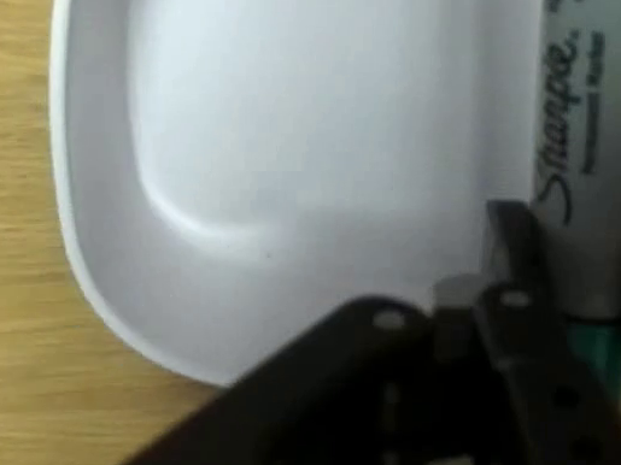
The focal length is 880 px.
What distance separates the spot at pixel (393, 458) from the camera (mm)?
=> Close to 123 mm.
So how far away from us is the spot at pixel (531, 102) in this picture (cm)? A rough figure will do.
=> The camera is 28 cm from the spot at pixel (531, 102).
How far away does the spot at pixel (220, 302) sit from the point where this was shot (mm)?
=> Depth: 283 mm.
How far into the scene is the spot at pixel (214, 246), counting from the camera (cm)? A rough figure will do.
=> Looks like 29 cm.
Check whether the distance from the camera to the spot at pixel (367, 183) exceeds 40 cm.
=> Nope.
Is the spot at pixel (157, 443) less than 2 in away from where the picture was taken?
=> Nope.
